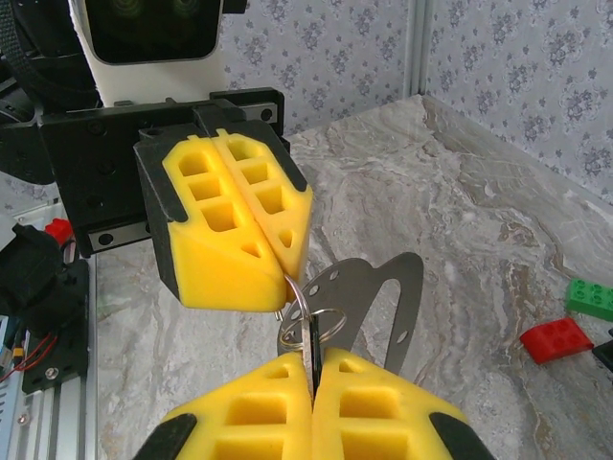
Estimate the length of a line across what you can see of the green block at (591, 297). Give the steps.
Real size ≈ 3.6 cm
Endpoints: (587, 314), (595, 284)
Size in the image = √((595 - 587)² + (314 - 284)²) = 31 px
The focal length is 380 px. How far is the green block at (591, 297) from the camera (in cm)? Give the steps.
Depth = focal length × real size / size in the image = 380 × 3.6 / 31 = 44.1 cm
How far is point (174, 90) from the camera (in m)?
0.15
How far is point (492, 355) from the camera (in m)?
0.40
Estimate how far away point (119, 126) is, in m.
0.14
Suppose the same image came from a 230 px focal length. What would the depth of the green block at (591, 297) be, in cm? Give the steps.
Depth = focal length × real size / size in the image = 230 × 3.6 / 31 = 26.7 cm
